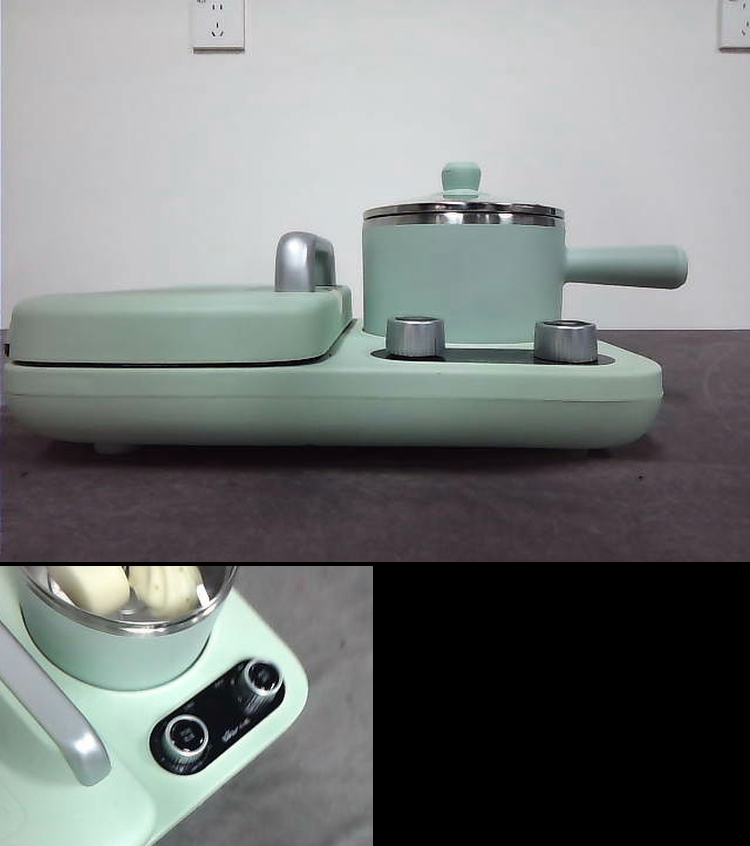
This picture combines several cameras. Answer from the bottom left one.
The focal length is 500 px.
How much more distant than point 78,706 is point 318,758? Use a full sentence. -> The difference in camera distance, point 318,758 minus point 78,706, is 3.3 in.
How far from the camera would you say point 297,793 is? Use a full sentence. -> The image puts point 297,793 at a depth of 17.8 in.
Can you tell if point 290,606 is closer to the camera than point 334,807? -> no
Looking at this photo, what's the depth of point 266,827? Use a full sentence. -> Along the camera's viewing axis, point 266,827 is 17.0 in out.
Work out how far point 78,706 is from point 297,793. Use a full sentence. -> Point 78,706 and point 297,793 are 8.2 in apart.
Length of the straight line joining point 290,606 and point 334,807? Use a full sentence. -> Measured in 3D, the distance from point 290,606 to point 334,807 is 8.6 in.
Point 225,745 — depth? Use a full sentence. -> The distance from the camera to point 225,745 is 15.5 in.
